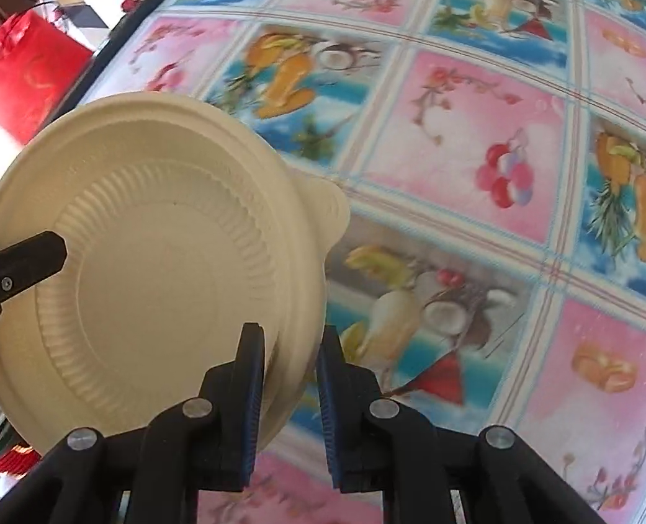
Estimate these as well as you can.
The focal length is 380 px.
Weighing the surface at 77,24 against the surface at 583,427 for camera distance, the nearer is the surface at 583,427.
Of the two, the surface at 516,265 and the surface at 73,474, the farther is the surface at 516,265.
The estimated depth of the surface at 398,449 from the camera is 67 mm.
